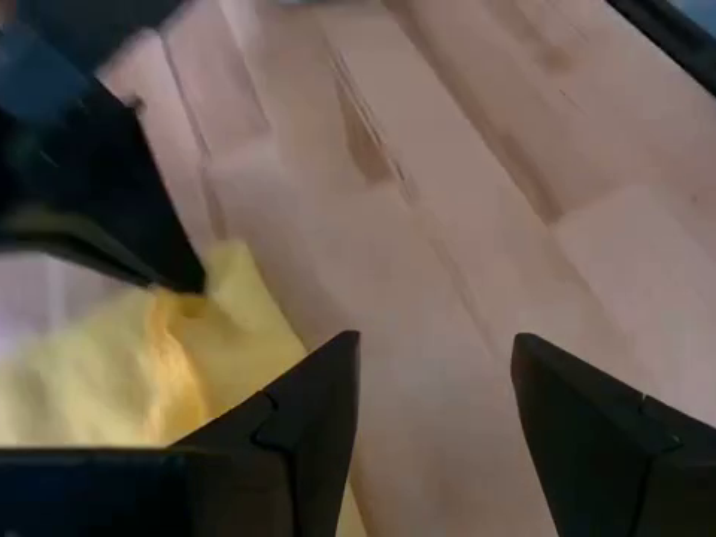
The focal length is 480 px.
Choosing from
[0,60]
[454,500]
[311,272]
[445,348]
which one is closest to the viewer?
[0,60]

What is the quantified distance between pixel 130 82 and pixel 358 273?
0.688ft

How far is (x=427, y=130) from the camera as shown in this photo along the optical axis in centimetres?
23.0

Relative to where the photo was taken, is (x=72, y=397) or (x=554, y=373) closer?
(x=554, y=373)

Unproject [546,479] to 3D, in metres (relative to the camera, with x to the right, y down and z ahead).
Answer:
(0.035, 0.039, 0.086)

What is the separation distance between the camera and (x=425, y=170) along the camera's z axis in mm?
220

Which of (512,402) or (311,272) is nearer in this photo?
(512,402)

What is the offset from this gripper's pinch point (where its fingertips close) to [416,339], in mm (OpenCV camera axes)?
(3, 7, 77)

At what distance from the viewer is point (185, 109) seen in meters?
0.28

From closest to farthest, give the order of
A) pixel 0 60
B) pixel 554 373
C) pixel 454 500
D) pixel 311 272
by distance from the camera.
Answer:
pixel 554 373 < pixel 0 60 < pixel 454 500 < pixel 311 272

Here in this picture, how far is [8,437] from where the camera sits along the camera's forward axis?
0.709ft

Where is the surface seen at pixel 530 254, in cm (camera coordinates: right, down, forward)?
(6.9, -0.6, 18.8)

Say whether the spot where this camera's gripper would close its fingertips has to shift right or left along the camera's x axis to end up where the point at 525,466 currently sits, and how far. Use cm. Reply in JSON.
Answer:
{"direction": "right", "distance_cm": 3.6}

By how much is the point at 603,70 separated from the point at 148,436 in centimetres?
25.5

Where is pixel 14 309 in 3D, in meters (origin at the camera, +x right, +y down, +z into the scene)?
(-0.167, 0.020, 0.249)

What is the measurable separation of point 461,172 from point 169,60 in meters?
0.21

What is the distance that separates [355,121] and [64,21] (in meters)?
0.14

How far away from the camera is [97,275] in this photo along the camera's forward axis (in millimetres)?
245

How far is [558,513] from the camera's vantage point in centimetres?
8.1

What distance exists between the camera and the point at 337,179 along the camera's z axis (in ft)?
0.76

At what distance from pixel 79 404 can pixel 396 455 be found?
13.9 centimetres

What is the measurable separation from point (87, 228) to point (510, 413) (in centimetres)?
15.9

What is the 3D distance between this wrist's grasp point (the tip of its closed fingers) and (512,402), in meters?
0.07

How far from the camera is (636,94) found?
20.7 centimetres

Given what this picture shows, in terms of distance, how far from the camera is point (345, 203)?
224 mm

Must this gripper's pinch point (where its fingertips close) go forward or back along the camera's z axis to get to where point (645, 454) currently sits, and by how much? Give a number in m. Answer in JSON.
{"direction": "back", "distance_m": 0.052}

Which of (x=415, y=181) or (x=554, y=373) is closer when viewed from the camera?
(x=554, y=373)
